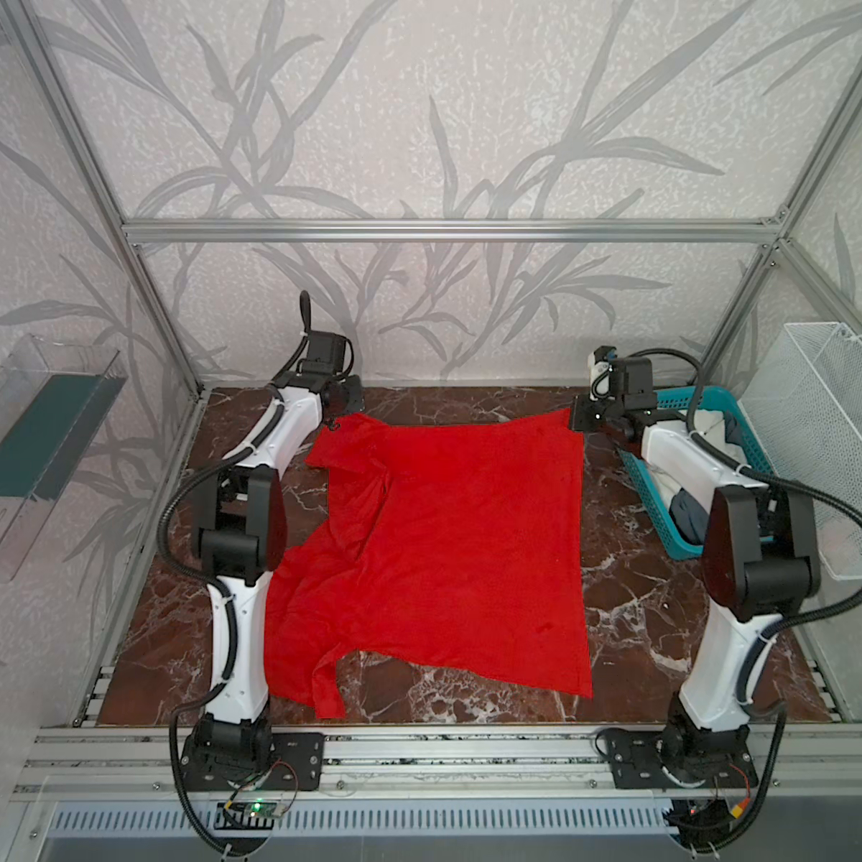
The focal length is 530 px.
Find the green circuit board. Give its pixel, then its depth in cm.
(230, 817), 72.6 cm
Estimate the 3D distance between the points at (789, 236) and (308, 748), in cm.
117.9
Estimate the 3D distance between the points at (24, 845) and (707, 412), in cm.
129.0
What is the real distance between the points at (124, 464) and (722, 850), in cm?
113.1
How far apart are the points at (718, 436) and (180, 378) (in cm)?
116.0
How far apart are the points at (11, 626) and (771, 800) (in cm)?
107.0
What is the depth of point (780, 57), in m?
0.79
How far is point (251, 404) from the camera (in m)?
1.22
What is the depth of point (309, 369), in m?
0.83
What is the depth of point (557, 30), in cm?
76.1
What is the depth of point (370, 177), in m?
0.92
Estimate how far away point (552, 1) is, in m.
0.74
